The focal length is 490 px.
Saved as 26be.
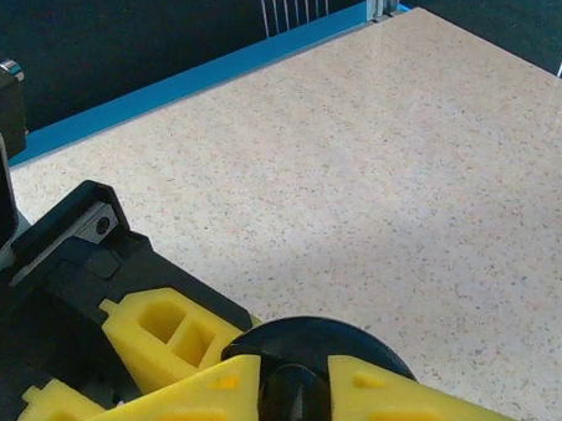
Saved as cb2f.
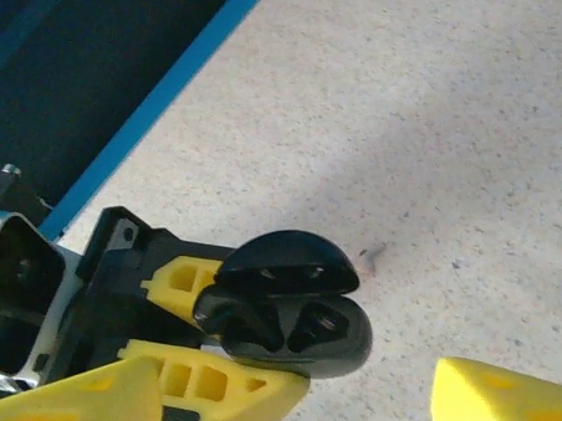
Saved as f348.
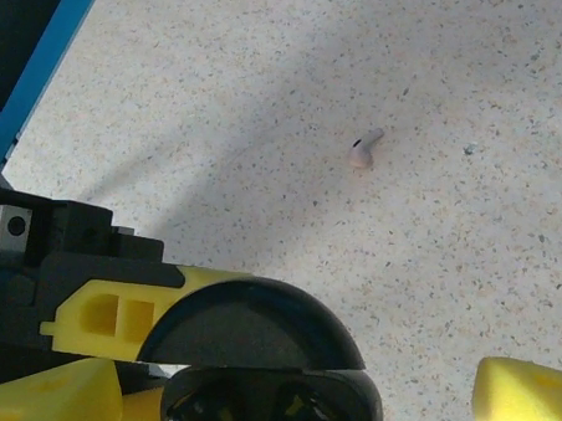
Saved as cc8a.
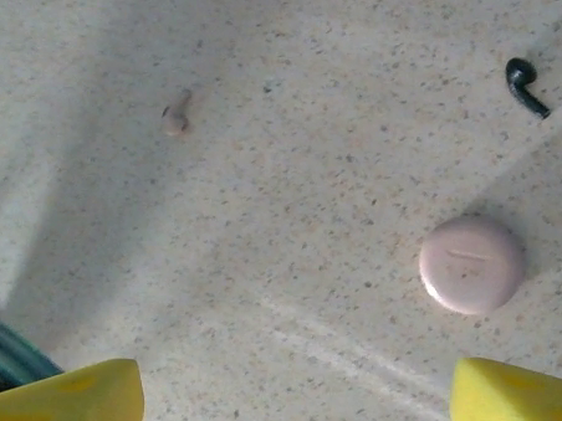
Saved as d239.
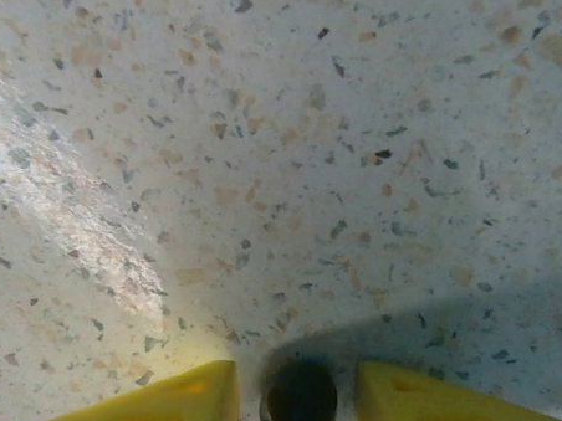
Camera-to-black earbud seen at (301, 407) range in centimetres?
8.3 cm.
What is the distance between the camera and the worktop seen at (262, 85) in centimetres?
7.4 cm.
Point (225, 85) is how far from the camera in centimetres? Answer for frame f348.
43.7 cm.
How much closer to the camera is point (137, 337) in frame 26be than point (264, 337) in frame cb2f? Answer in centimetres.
3.1 cm.
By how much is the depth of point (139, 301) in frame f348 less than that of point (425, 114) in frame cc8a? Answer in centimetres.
13.8 cm.
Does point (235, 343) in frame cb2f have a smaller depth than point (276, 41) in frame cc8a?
Yes.
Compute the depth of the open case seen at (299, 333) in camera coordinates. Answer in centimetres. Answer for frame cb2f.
15.4 cm.
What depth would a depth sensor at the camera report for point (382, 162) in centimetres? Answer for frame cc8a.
27.5 cm.
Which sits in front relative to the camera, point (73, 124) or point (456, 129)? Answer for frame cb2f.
Point (456, 129).
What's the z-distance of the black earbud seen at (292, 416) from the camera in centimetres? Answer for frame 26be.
8.4 cm.
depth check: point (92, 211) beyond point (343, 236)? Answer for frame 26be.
No.
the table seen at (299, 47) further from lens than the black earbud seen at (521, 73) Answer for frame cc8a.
Yes.
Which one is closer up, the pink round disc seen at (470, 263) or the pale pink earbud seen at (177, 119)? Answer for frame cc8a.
The pink round disc.
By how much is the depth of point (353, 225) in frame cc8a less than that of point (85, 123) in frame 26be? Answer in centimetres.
36.9 cm.
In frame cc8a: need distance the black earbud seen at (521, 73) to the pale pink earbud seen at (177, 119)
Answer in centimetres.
21.6 cm.
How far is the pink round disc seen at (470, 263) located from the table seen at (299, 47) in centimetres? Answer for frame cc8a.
16.2 cm.
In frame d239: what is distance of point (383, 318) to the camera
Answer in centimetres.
8.7 cm.
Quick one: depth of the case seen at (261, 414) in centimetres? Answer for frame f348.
10.0 cm.
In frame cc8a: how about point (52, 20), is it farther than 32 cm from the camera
Yes.
